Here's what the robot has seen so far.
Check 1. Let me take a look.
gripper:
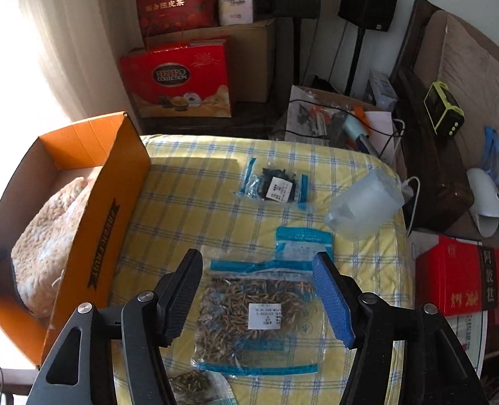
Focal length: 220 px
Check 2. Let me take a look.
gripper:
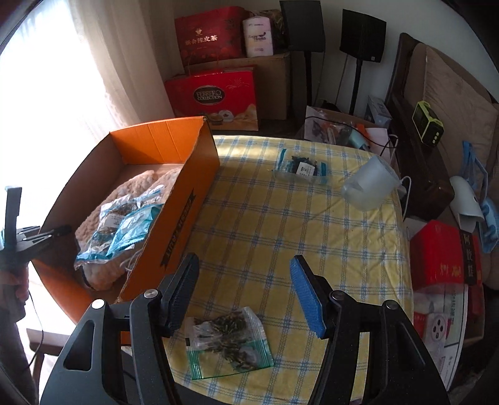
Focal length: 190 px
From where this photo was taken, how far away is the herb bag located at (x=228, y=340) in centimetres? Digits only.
17
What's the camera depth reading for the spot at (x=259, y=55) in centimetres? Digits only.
53
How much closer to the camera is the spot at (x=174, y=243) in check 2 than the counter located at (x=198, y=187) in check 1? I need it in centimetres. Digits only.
8
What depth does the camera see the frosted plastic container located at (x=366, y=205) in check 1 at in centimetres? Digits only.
21
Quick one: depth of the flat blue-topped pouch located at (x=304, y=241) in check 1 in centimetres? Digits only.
23
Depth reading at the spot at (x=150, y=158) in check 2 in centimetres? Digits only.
34
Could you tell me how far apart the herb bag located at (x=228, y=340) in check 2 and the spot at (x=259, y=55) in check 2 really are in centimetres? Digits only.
78
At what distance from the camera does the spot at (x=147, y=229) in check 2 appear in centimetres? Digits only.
16
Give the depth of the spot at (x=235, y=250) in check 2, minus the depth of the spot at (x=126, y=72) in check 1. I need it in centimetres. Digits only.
-26
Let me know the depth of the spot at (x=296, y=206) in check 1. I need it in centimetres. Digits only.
26
